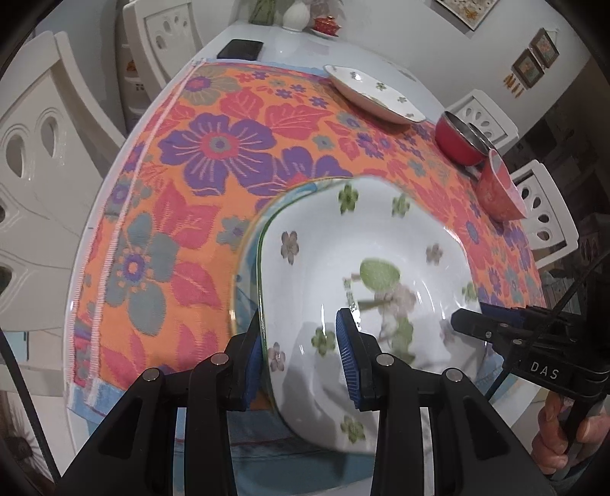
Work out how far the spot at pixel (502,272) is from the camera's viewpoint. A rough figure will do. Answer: 267 mm
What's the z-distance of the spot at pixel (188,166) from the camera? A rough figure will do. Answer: 171 mm
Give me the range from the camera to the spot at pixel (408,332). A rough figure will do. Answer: 158 mm
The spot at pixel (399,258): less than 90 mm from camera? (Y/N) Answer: N
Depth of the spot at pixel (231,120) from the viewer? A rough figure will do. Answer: 213 mm
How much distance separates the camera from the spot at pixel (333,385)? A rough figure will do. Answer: 121 mm
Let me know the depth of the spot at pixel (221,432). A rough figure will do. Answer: 45 mm
